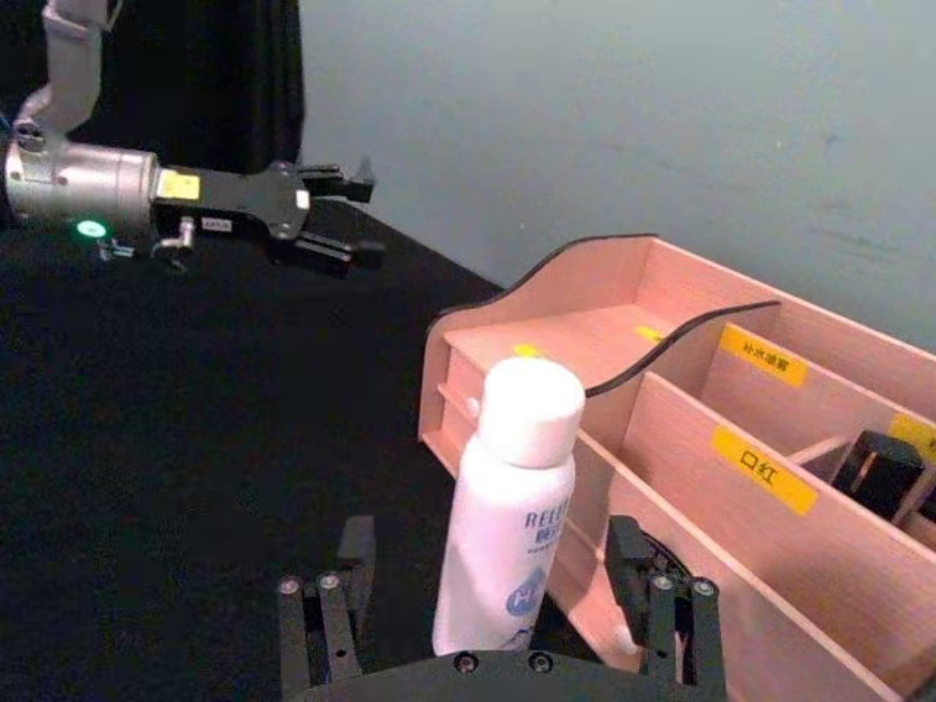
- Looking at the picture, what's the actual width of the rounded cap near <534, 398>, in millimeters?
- 32 mm
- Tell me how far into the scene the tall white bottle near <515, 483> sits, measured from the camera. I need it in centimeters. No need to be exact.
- 20 cm
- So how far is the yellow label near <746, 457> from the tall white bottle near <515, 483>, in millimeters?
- 126 mm
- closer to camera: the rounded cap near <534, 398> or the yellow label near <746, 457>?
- The rounded cap
